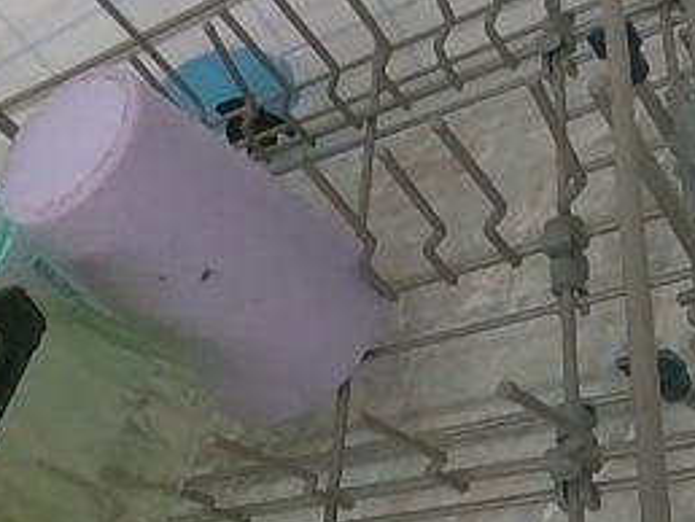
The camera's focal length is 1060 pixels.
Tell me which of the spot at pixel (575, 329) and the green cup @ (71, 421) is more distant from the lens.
the spot at pixel (575, 329)
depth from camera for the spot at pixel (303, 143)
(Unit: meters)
0.556 m
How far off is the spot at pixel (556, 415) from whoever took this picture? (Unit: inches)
13.9 in
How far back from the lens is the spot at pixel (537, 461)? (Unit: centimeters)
34.3 cm
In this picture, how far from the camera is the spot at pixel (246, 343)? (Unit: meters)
0.362 m
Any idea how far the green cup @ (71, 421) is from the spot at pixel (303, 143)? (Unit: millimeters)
267 mm
